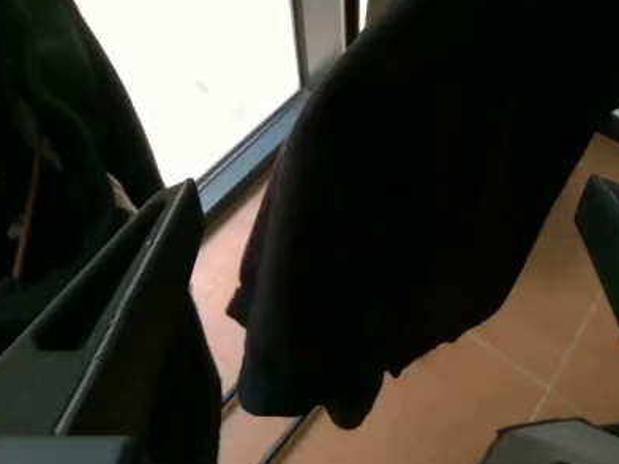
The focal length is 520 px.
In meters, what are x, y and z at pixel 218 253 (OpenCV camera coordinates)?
(-0.243, 0.055, 1.419)

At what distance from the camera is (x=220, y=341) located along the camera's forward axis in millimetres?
1299

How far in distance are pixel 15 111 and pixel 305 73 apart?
1.238m

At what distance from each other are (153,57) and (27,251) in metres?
0.898

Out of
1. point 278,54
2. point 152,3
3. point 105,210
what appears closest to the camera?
point 105,210

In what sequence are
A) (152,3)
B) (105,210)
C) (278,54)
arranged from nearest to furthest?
(105,210) → (152,3) → (278,54)

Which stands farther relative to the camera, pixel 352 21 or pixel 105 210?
pixel 352 21

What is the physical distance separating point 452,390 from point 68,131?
1077mm

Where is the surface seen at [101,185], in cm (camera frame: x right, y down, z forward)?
(-12.3, -2.8, 31.5)

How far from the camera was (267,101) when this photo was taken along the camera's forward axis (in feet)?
4.953

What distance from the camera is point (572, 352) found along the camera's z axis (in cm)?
119.1

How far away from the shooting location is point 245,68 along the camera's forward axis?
1355 millimetres

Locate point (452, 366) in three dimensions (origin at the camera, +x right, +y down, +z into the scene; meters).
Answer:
(0.344, 0.323, 1.209)

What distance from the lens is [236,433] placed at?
46.34 inches

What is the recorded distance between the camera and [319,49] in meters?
1.363

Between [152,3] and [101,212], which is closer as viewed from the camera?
[101,212]

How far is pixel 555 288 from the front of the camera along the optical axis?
1.272m

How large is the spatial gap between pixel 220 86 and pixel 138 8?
1.069ft

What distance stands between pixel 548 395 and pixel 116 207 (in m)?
1.144

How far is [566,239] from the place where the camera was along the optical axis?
1.333m

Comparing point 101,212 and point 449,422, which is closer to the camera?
point 101,212

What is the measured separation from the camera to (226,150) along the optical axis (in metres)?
1.502

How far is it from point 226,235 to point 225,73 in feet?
1.427
